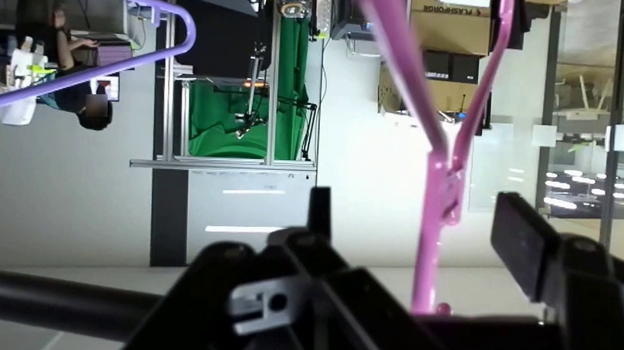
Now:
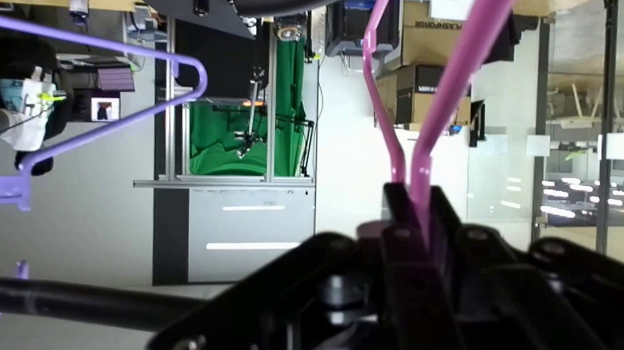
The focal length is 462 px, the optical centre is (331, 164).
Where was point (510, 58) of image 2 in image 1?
[519, 47]
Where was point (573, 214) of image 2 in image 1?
[575, 206]
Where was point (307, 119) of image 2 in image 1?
[310, 102]
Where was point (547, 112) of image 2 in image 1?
[554, 103]
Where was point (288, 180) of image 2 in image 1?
[288, 164]
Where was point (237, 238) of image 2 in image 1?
[235, 222]
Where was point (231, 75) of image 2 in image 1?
[232, 55]
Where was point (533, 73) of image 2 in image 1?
[542, 63]
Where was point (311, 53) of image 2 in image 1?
[315, 31]
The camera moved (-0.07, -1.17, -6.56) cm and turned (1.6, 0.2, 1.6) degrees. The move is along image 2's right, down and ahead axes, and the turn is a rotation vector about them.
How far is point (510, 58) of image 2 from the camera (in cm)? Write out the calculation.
In image 1: (519, 47)
Lens distortion: small
Without the rotation = (519, 47) rotated by (-1.6, -0.2, -1.6) degrees = (513, 56)
Shift in x = 513 - 510 = 3 px, too small to triangulate
Depth ≈ 426.3 cm
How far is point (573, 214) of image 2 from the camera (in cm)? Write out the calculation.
In image 1: (575, 206)
Lens distortion: small
Without the rotation = (575, 206) rotated by (-1.6, -0.2, -1.6) degrees = (575, 212)
Shift in x = 575 - 573 = 2 px, too small to triangulate
Depth ≈ 442.1 cm
